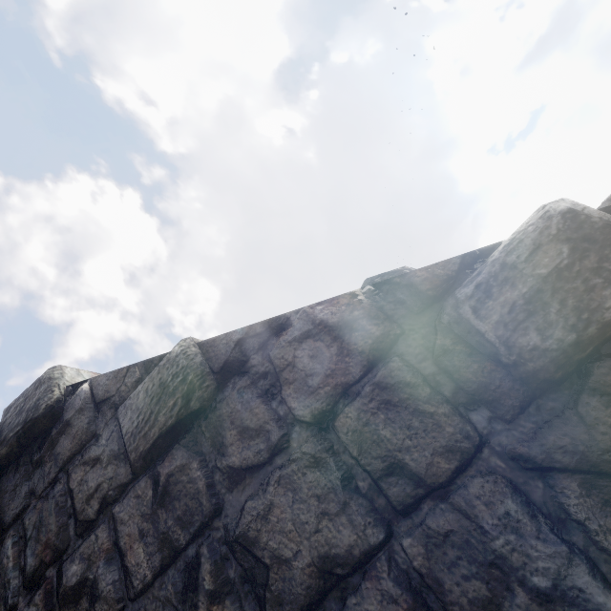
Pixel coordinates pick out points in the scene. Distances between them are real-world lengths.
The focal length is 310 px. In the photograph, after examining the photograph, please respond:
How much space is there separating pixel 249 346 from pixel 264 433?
454 mm

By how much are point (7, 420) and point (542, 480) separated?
3.37 metres

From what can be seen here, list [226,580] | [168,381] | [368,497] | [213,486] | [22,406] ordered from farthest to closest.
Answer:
[22,406] > [168,381] > [213,486] > [226,580] > [368,497]

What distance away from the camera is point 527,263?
1.11m

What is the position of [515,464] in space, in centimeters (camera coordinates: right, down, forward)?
(67, 51, 97)

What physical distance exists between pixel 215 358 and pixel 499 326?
4.51ft

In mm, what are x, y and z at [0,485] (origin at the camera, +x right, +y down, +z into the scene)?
(-2237, 1320, 2240)

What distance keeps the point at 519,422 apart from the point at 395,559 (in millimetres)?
617

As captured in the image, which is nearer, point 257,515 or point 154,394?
point 257,515

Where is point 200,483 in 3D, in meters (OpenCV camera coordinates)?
(-0.51, 0.86, 1.47)

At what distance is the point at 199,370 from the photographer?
5.53ft

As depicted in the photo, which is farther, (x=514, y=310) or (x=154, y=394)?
(x=154, y=394)

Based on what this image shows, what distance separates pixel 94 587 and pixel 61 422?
3.59 ft

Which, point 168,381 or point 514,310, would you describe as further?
point 168,381

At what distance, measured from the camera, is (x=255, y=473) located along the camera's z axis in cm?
136

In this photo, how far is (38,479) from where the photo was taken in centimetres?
204

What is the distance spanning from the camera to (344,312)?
4.77ft

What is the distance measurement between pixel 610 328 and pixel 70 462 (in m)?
2.82

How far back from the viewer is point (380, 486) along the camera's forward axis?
1.12 metres

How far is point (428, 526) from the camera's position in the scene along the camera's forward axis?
1015 millimetres

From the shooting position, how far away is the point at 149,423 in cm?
170

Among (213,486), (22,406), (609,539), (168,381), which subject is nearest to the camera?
(609,539)

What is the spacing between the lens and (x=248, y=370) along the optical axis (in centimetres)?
158
